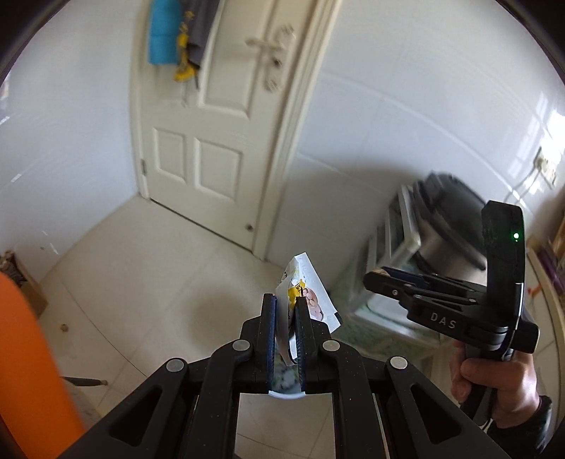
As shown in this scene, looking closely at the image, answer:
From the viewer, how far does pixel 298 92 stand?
0.604 meters

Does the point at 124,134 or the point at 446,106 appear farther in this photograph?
the point at 124,134

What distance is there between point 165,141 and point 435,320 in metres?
1.231

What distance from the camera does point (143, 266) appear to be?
94.0cm

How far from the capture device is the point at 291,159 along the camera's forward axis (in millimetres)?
782

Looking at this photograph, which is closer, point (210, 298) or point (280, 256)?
point (210, 298)

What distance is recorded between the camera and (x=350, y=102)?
579 mm

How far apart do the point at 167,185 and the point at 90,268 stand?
2.098ft

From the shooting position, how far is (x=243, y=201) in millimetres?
1008

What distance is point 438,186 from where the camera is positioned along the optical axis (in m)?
0.487

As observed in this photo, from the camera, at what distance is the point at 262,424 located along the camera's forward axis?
2.104ft

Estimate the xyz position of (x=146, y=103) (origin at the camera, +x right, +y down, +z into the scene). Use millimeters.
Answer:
(-704, -718, 829)

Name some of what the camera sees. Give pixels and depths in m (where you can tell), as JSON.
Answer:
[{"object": "white snack wrapper", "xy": [311, 293]}, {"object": "cooker", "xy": [445, 233], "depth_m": 0.426}]

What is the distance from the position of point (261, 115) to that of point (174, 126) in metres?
0.471

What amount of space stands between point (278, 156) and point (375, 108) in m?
0.388

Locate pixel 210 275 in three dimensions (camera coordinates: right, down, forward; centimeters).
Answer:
(-34.7, 15.0, 102.0)

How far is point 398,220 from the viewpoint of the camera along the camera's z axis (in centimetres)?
68.3

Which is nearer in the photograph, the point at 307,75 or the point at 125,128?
the point at 307,75
